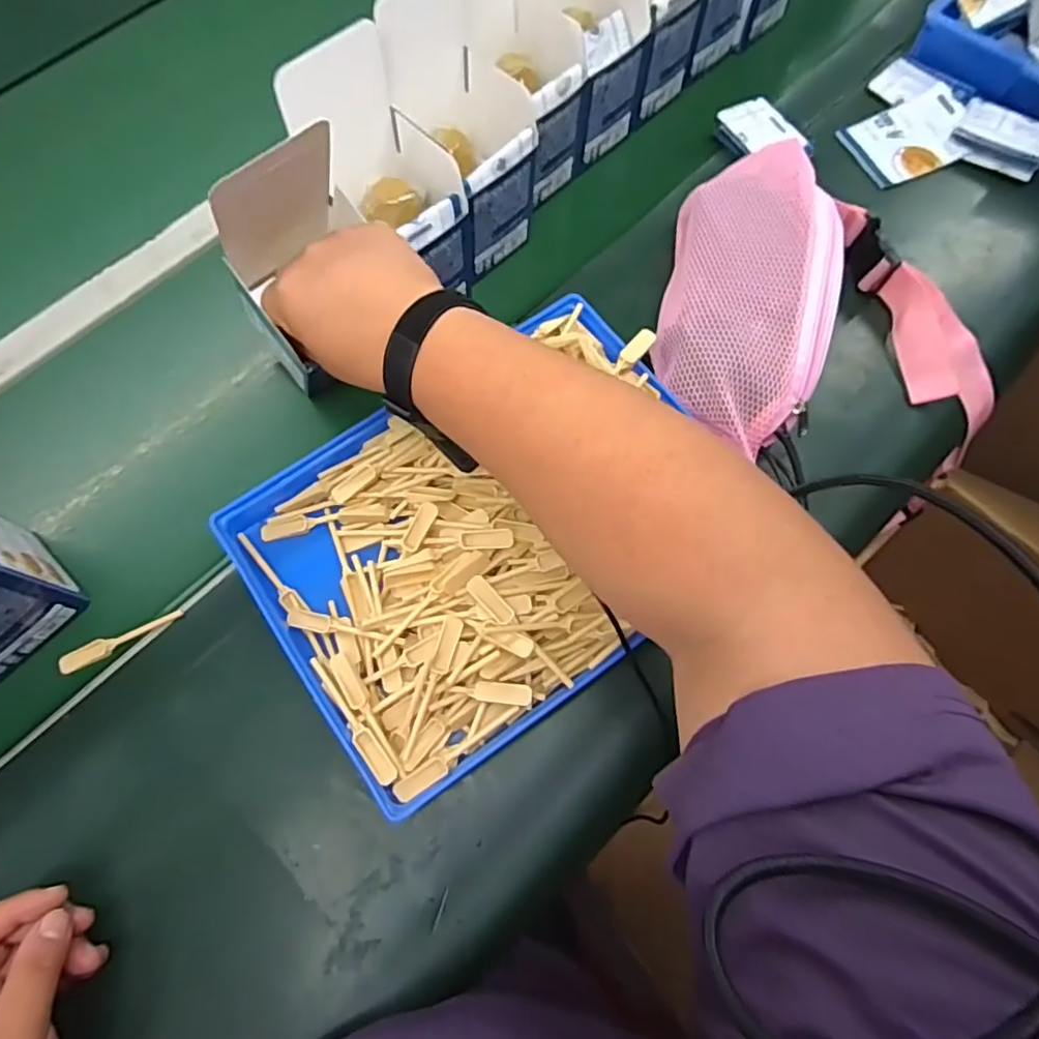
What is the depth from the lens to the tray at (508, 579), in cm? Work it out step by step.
Edges: (245, 583), (652, 336)
Real size across the view ~ 32.4 cm
Apparent size = sqrt((652 - 245)**2 + (583 - 336)**2) = 476 px
Focal length ~ 630 px
Depth = focal length * real size / apparent size = 630 * 32.4 / 476 = 42.9 cm
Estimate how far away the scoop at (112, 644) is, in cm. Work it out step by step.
Edges: (58, 668), (183, 611)
Real size across the view ~ 9.6 cm
Apparent size = sqrt((183 - 58)**2 + (668 - 611)**2) = 137 px
Depth = focal length * real size / apparent size = 630 * 9.6 / 137 = 44.1 cm
